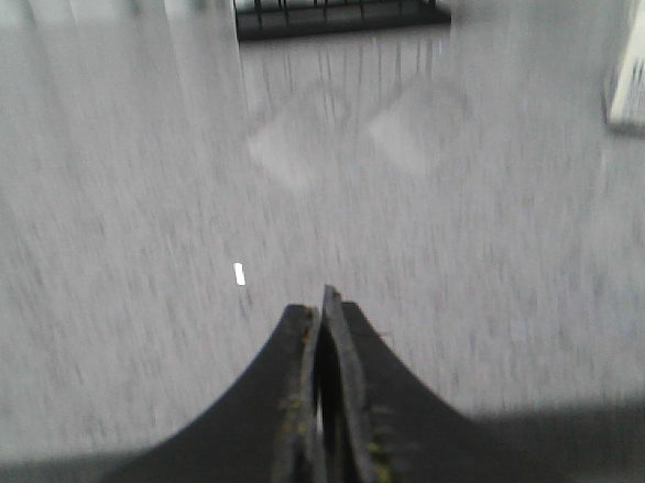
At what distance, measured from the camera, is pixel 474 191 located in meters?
0.281

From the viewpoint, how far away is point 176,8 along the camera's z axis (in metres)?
0.695

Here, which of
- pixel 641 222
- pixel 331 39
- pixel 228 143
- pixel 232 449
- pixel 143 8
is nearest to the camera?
pixel 232 449

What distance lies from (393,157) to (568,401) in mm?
181

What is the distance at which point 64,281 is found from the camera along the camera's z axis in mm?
233

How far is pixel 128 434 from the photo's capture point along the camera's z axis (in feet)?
0.552

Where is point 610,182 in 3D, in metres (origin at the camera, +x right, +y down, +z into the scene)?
(0.150, -0.031, 0.283)

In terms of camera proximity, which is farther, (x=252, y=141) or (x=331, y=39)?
(x=331, y=39)

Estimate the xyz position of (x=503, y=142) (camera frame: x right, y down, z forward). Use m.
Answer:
(0.111, -0.061, 0.331)

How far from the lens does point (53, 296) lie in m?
0.225

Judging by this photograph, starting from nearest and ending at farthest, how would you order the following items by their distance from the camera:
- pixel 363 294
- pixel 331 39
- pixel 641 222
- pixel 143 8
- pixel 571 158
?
pixel 363 294 < pixel 641 222 < pixel 571 158 < pixel 331 39 < pixel 143 8

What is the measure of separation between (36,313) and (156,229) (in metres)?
0.067

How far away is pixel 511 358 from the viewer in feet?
0.612

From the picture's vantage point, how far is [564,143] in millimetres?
325

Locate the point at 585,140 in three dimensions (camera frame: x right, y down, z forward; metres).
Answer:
(0.158, -0.061, 0.326)

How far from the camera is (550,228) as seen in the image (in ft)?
0.819

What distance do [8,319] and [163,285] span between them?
5.9cm

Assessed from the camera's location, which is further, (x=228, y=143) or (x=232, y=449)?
(x=228, y=143)

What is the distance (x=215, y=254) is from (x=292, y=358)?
0.519ft

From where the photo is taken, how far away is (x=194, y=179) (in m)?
0.308

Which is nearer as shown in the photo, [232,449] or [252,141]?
[232,449]

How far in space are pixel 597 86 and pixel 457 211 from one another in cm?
22.2

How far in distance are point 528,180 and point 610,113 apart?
0.092m
